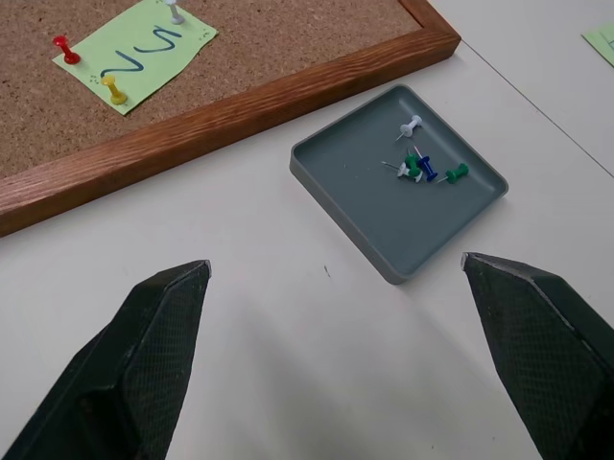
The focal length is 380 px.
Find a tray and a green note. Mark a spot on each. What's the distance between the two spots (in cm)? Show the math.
Tray: at (355, 207), depth ≈ 20.1 cm
Green note: at (133, 54), depth ≈ 20.6 cm
Gap across the image ≈ 14.8 cm
Depth gap = 20.6 − 20.1 = 0.5 cm
Total distance = √(gap across the image² + depth gap²) = √(14.8² + 0.5²) = 14.8 cm
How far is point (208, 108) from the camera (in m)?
0.197
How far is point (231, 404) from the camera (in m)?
0.157
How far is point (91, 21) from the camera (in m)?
0.210
